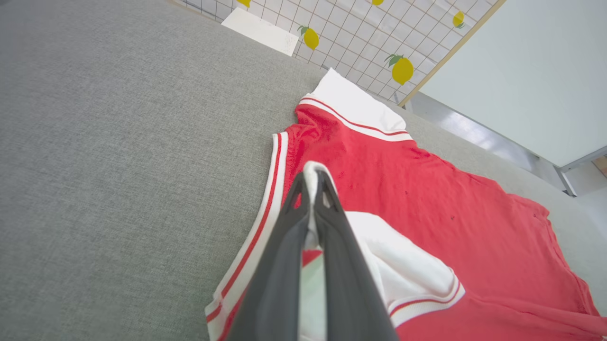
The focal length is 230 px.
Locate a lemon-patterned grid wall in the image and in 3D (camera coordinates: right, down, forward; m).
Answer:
(379, 43), at (0.254, -0.391, 0.755)

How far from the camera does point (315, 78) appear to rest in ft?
1.08

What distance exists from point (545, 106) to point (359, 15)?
100.8cm

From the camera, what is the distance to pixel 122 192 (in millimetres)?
160

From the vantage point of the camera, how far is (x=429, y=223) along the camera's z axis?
248 mm

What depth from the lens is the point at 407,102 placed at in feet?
3.00

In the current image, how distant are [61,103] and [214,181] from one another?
14.0 centimetres

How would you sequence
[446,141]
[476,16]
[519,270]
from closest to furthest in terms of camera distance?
[519,270]
[446,141]
[476,16]

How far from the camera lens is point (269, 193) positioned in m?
0.20

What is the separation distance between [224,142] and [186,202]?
6.4 centimetres

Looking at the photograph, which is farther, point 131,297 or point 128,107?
point 128,107

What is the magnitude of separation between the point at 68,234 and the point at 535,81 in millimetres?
1434

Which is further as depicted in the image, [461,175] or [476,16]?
[476,16]

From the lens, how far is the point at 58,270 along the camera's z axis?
0.13m

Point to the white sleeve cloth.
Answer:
(313, 172)

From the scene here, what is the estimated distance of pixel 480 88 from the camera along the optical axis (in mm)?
1003

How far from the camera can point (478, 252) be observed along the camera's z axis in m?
0.25

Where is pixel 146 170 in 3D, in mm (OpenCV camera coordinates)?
(-119, 7, 174)

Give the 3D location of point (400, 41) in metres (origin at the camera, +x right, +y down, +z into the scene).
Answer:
(0.316, -0.390, 0.740)
